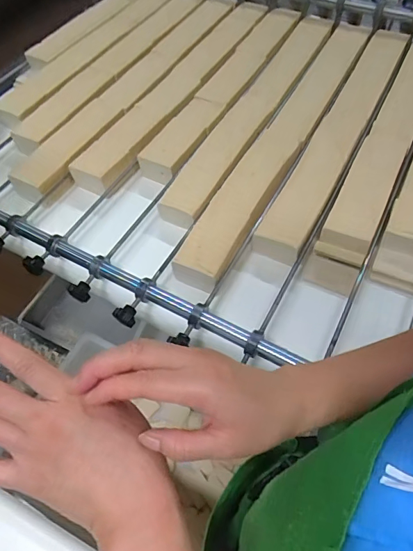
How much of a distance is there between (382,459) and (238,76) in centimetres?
89.2

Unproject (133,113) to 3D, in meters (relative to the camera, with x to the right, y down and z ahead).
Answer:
(-0.153, -0.337, 0.873)

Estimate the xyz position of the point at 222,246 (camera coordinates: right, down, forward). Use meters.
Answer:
(0.025, -0.046, 0.674)

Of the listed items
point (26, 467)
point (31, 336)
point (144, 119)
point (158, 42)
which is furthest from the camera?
point (31, 336)

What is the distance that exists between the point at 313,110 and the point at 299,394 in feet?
2.287

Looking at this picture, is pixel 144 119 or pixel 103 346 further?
pixel 103 346

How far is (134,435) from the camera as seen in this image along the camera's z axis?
0.269m

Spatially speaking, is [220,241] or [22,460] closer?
[22,460]

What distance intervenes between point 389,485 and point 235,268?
0.508 meters

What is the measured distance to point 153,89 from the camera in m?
0.916

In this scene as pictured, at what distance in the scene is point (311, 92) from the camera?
2.816 ft

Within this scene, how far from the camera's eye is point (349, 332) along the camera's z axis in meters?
0.644

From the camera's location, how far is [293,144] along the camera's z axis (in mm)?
814

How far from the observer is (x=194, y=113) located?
0.879m

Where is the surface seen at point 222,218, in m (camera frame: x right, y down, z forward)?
(0.026, -0.096, 0.707)

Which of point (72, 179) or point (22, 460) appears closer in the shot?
point (22, 460)

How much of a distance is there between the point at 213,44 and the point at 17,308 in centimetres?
135.9

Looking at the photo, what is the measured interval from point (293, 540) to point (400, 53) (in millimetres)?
1021

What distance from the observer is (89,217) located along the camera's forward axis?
77.9cm

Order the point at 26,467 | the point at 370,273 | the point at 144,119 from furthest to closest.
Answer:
the point at 144,119 → the point at 370,273 → the point at 26,467

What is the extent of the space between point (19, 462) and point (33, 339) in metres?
1.505

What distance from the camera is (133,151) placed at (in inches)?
32.00

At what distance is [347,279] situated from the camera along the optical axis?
71.6cm
